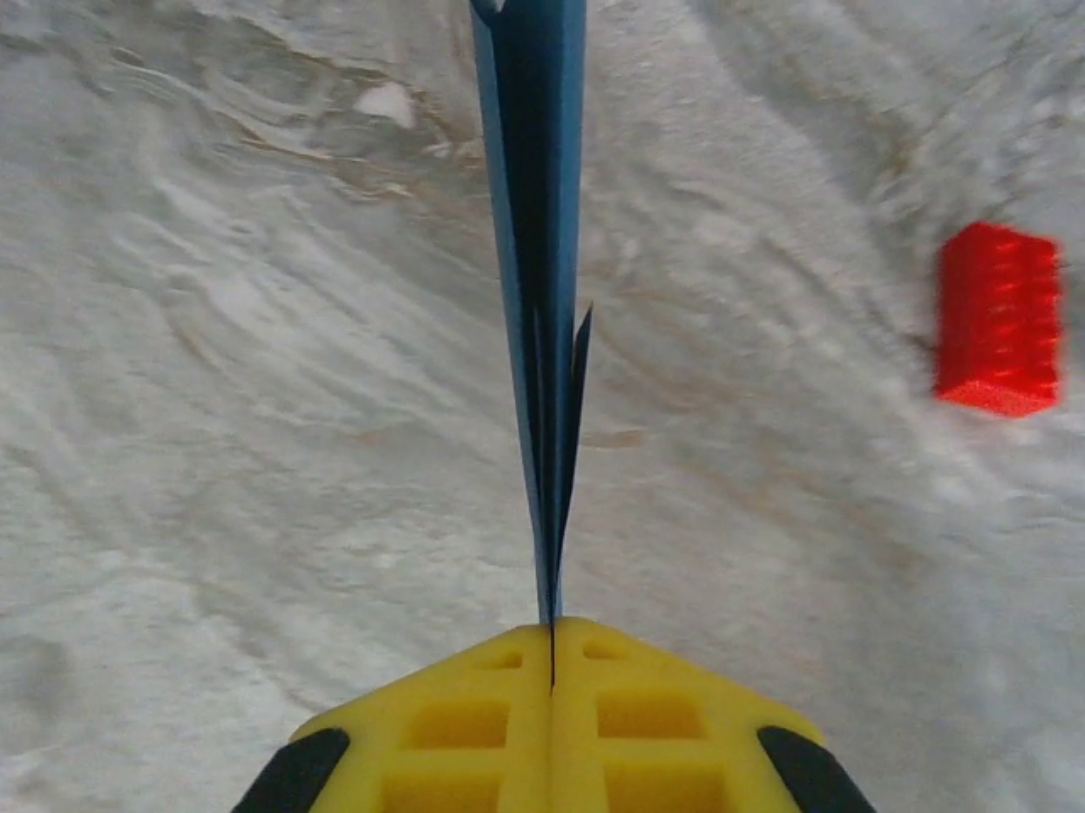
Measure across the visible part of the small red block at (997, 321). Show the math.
True size: about 6.7 cm
Edges: (997, 224), (997, 414)
Size in the image = 414 - 224 = 190 px
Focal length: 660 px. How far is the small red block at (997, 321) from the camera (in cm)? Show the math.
Depth = focal length * true size / size in the image = 660 * 6.7 / 190 = 23.3 cm
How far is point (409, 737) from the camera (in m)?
0.07
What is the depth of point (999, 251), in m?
0.23
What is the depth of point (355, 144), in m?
0.24
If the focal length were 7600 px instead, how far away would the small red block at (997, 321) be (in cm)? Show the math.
Depth = focal length * true size / size in the image = 7600 * 6.7 / 190 = 268.0 cm
